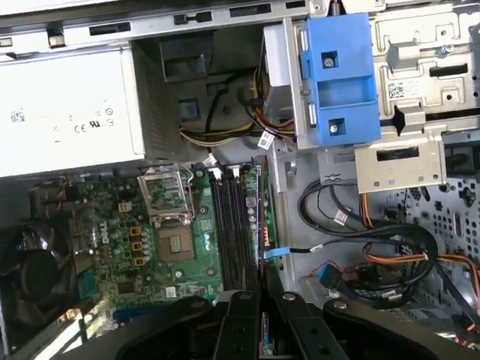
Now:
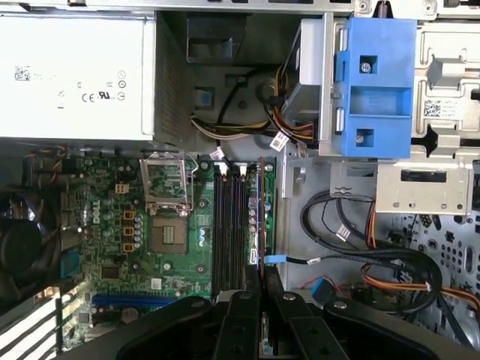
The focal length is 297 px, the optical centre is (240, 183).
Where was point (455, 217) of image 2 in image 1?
[440, 186]
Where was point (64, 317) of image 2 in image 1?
[89, 336]
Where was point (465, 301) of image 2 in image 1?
[460, 264]
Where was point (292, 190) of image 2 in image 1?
[286, 184]
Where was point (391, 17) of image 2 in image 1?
[344, 14]
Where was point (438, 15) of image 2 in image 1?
[387, 5]
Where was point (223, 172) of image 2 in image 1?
[218, 177]
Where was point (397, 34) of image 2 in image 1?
[351, 28]
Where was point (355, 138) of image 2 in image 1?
[329, 128]
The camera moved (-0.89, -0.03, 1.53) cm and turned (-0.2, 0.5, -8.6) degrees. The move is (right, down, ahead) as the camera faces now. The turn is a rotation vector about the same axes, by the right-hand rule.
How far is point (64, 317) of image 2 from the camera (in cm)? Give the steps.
Match in image 1: (89, 336)
Lens distortion: small
With the camera's turn undone = (89, 336) rotated by (0.2, -0.5, 8.6) degrees = (65, 311)
Parallax in y = 311 - 317 = -6 px, too small to triangulate
Depth ≈ 34.7 cm
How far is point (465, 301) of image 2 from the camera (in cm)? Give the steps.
Match in image 1: (460, 264)
Lens distortion: small
With the camera's turn undone = (460, 264) rotated by (0.2, -0.5, 8.6) degrees = (441, 294)
Parallax in x = 441 - 465 = -24 px
Pixels from centre = 441 - 240 = 201 px
Depth = (focal length * move right - pixels from centre * move ahead) / parallax = (297 * (-0.89) - 201 * 1.53) / (-24) = (-264.33 - 307.53) / (-24) = -571.86 / (-24) = 23.8 cm
